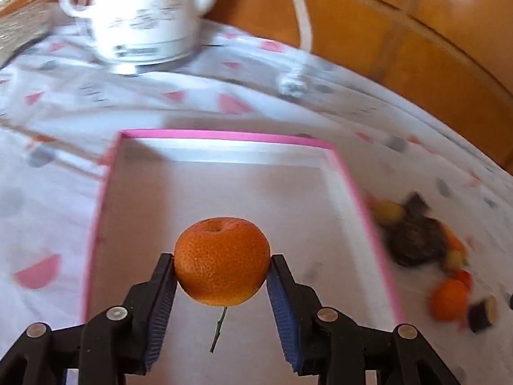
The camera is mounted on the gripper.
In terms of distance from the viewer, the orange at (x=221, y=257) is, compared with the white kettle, closer.
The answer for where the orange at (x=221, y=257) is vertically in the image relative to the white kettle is down.
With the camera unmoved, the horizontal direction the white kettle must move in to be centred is right.
